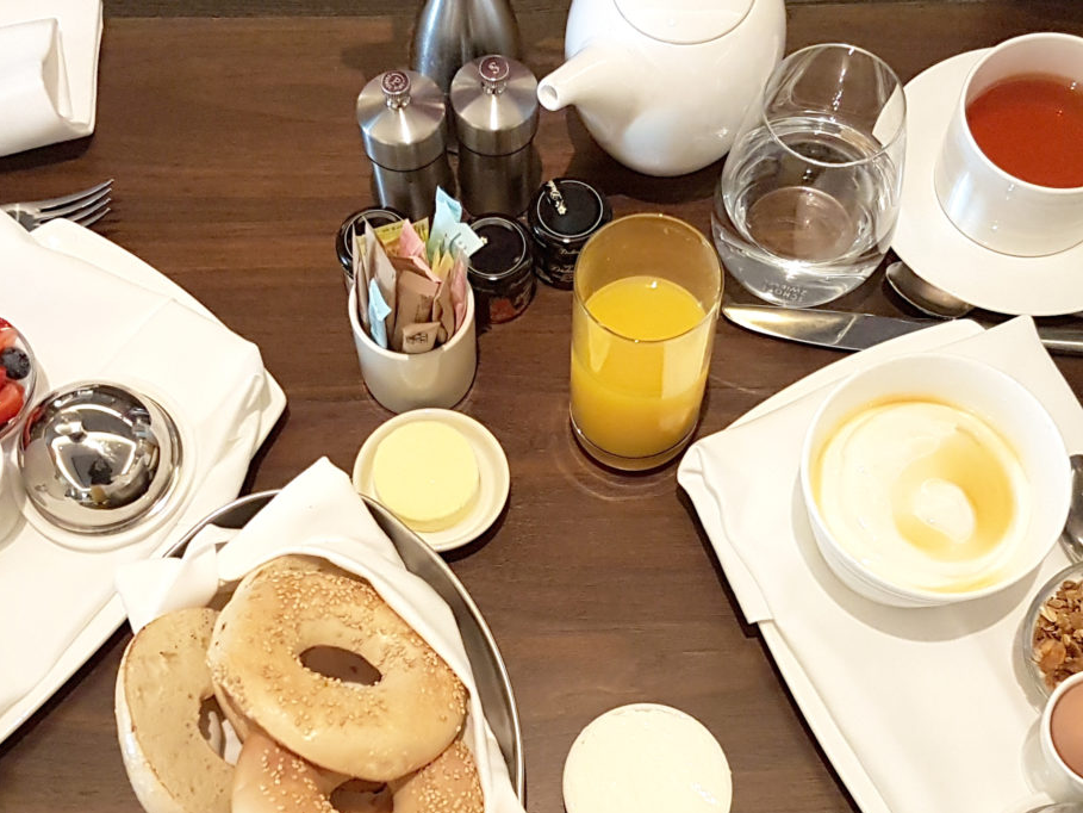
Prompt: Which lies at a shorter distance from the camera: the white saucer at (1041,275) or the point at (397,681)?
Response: point at (397,681)

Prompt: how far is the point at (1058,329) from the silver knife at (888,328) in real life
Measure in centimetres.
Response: 7.7

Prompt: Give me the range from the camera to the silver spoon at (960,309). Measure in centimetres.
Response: 70.0

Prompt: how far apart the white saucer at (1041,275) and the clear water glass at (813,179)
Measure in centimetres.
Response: 11.3

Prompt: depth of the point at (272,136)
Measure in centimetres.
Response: 76.2

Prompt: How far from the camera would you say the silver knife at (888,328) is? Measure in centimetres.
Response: 69.8

